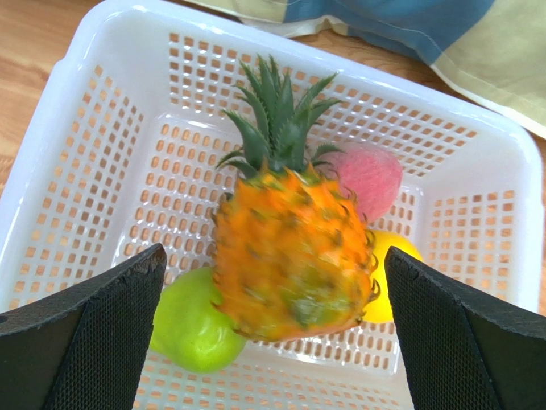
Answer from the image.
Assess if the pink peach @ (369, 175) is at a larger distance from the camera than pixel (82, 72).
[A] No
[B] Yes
[B] Yes
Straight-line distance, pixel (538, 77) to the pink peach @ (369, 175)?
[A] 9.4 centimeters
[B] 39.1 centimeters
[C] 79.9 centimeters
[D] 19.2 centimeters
[D] 19.2 centimeters
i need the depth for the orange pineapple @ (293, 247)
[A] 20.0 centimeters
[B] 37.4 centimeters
[A] 20.0 centimeters
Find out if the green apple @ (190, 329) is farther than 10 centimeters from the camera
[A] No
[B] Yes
[B] Yes
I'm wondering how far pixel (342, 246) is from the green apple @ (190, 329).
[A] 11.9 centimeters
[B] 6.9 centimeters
[A] 11.9 centimeters
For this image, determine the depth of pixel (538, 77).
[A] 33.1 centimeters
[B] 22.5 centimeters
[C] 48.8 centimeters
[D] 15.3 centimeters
[A] 33.1 centimeters
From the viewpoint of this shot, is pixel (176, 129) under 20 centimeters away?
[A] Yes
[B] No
[B] No
